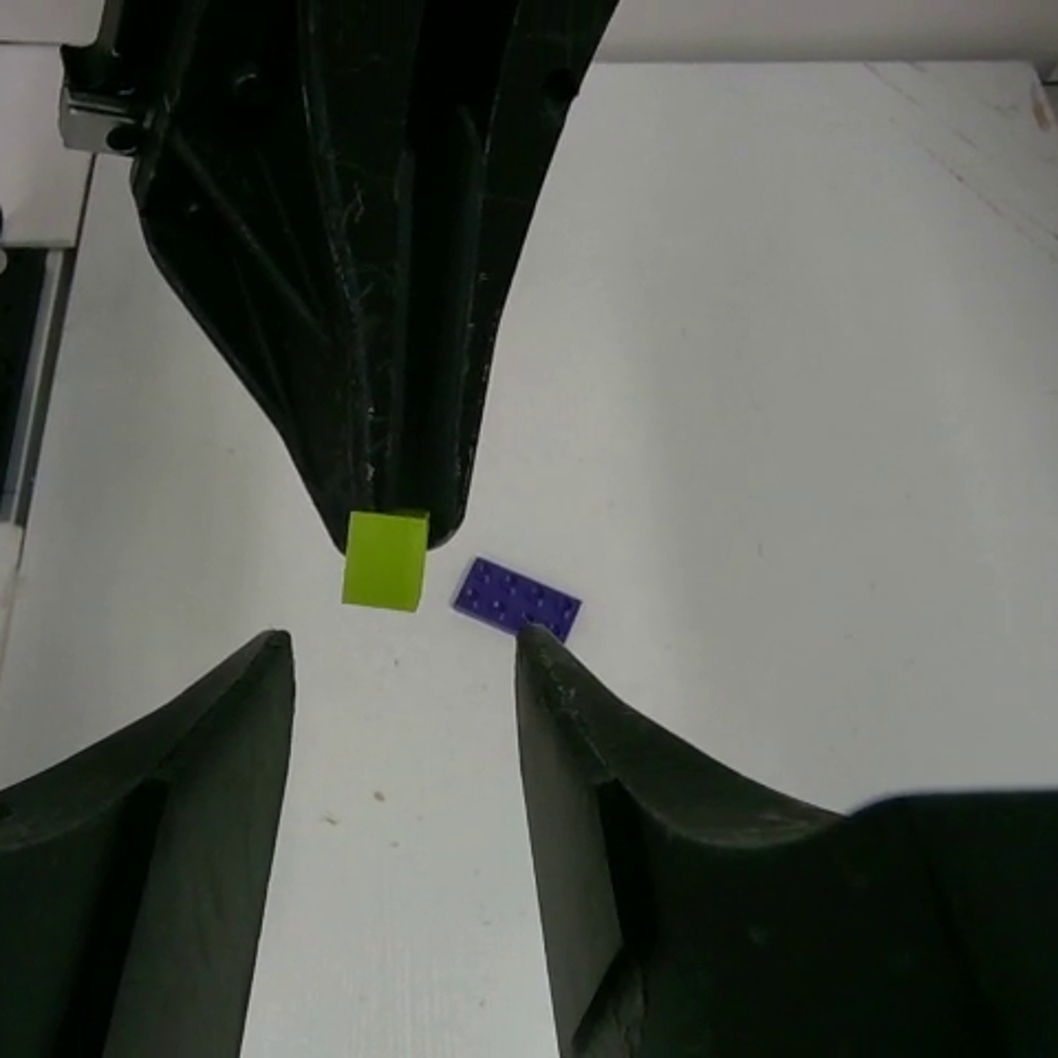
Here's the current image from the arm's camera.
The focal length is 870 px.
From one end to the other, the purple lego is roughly 0.06 meters.
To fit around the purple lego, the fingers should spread 0.03 meters.
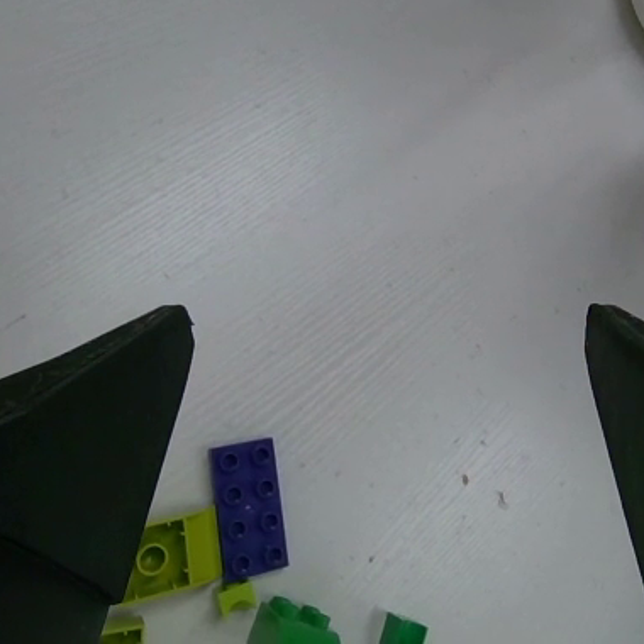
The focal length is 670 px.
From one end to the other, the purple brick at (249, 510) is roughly 0.06 meters.
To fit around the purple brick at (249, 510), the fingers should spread 0.03 meters.
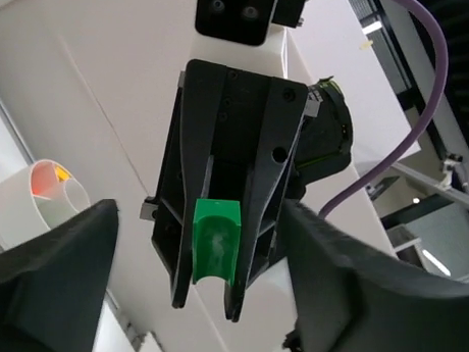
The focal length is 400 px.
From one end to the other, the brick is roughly 0.03 meters.
